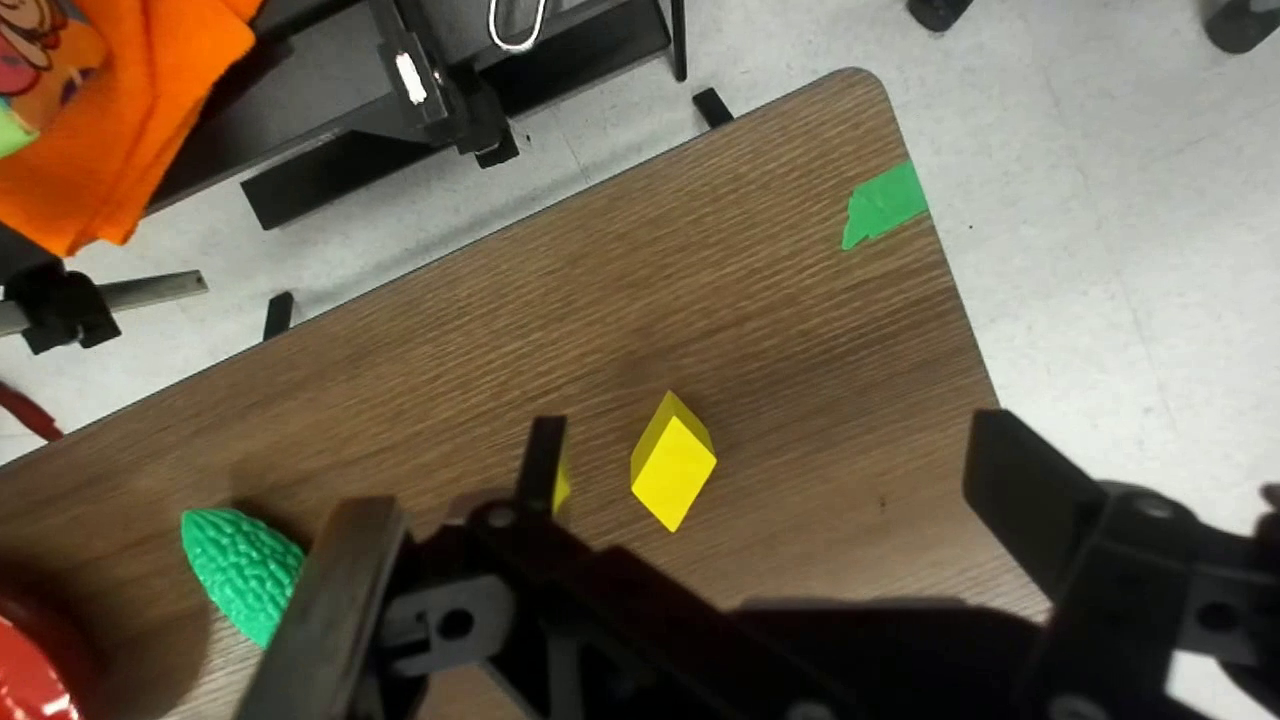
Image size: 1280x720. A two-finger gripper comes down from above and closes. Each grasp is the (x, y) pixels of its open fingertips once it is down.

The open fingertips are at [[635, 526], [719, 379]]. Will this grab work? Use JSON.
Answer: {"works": true}

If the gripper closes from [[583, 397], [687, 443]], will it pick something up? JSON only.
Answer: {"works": false, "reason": "finger_hits_object"}

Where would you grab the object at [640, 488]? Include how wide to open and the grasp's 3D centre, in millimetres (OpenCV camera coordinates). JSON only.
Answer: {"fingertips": [[624, 422], [715, 479]], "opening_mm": 52, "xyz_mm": [13, 42, 350]}

